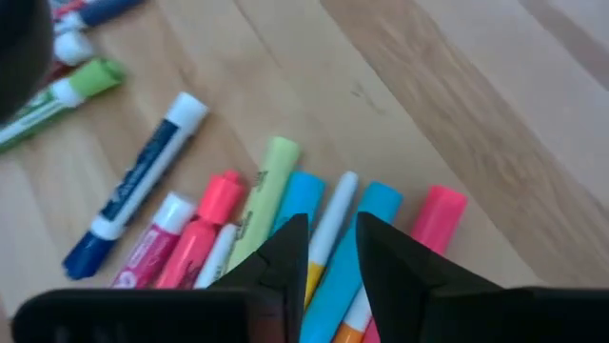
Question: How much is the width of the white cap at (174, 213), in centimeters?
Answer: 1.7cm

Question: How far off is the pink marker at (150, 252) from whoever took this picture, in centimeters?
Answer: 16.2cm

